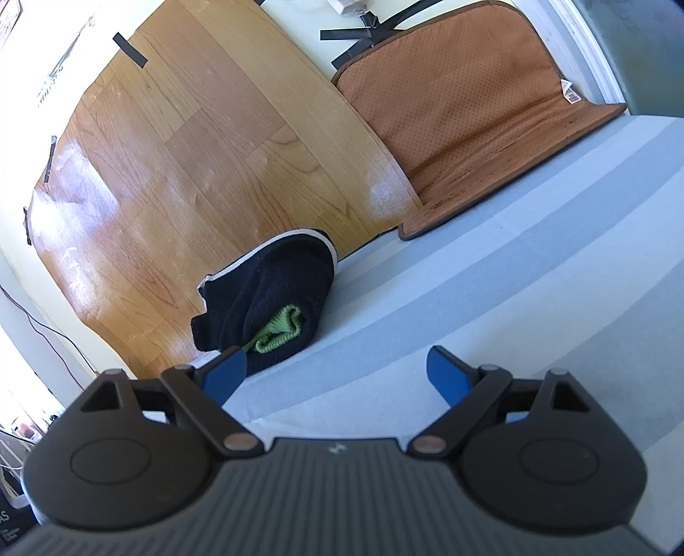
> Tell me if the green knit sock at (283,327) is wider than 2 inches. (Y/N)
N
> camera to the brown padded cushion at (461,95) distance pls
14.4 inches
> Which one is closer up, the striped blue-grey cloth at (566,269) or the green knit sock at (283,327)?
the striped blue-grey cloth
